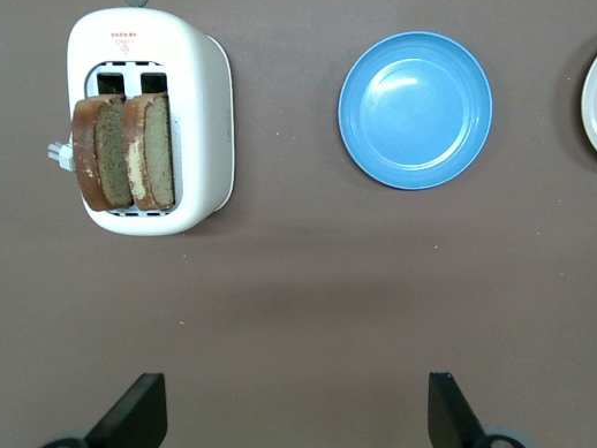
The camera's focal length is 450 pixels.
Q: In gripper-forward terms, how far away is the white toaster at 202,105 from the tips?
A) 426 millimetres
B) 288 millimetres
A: B) 288 millimetres
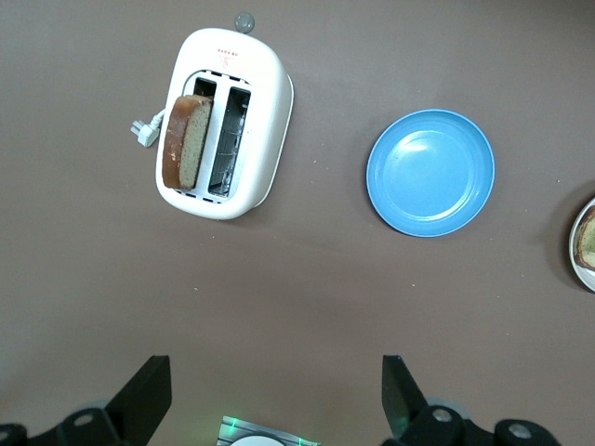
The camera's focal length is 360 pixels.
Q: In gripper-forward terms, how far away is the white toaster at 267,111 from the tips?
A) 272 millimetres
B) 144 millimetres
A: A) 272 millimetres
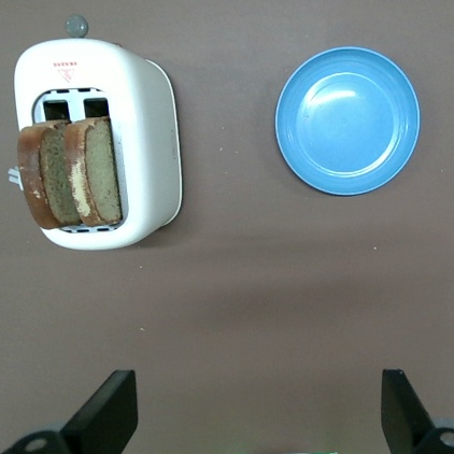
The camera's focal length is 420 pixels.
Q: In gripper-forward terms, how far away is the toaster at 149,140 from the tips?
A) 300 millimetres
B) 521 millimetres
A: A) 300 millimetres
